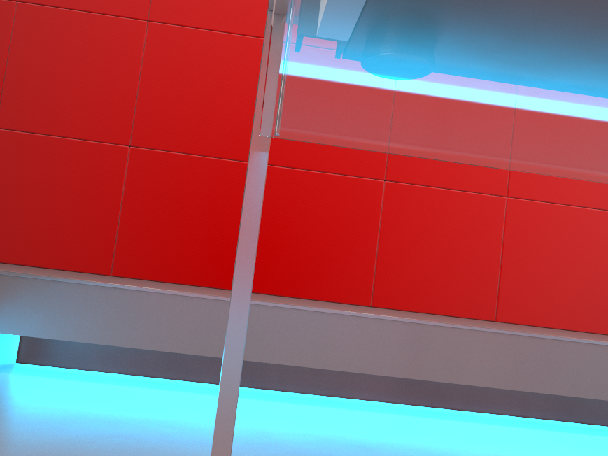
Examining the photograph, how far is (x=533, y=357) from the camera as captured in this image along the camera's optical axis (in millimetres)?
1635

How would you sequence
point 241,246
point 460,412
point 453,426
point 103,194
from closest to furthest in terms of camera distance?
point 241,246
point 453,426
point 460,412
point 103,194

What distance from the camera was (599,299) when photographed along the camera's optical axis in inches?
98.5

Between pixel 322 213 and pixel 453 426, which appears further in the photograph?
pixel 322 213

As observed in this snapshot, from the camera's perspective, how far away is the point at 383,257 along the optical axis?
7.97 feet

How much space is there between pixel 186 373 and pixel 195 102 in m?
1.12

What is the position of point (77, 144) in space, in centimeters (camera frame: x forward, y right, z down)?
(235, -86, -32)

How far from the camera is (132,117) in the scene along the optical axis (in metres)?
2.38

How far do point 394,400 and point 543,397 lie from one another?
44 cm

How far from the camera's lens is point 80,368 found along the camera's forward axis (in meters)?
1.71

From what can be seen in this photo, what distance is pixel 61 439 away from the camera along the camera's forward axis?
1043 millimetres

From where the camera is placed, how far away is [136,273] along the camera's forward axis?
7.66 ft

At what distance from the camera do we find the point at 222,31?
2.44 m

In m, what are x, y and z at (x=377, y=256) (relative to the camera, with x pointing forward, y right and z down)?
(2.43, 0.29, 0.11)

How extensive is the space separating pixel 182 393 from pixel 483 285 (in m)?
1.37

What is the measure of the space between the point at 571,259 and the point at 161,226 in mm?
1628

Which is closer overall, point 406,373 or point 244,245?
point 244,245

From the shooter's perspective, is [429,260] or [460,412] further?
[429,260]

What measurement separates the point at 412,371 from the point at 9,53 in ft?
6.22

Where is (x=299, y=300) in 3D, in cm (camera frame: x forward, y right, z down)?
(216, -2, 25)

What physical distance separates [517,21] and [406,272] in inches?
83.2

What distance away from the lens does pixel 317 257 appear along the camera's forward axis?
2.40 m

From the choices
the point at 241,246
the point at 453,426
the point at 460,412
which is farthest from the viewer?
the point at 460,412
